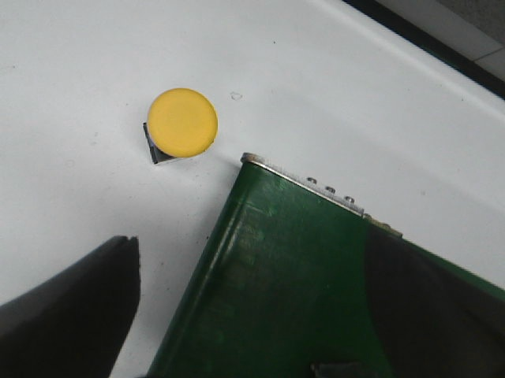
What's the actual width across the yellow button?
40 mm
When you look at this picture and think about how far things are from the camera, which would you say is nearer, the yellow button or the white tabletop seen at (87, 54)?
the yellow button
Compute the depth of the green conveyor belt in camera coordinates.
226 mm
